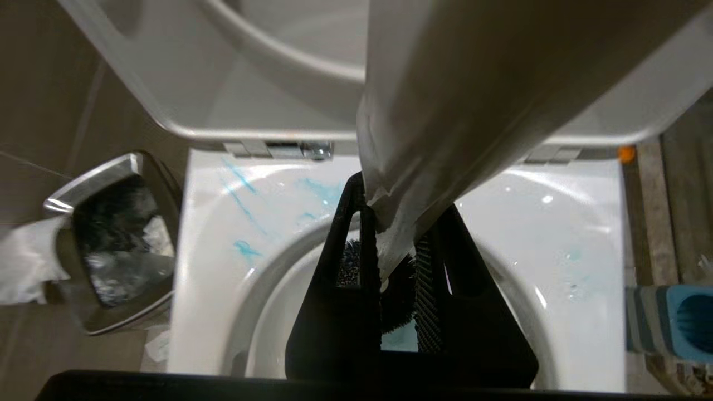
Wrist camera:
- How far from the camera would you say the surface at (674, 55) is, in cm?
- I'd estimate 20.4 centimetres.
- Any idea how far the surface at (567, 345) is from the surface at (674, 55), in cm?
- Estimated: 21.8 centimetres.
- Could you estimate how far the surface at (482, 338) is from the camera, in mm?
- 71 millimetres from the camera.
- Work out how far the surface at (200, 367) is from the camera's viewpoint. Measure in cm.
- About 30.4 centimetres.
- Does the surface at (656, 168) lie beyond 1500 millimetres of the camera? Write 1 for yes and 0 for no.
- 0
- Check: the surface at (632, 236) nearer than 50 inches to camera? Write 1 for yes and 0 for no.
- 1
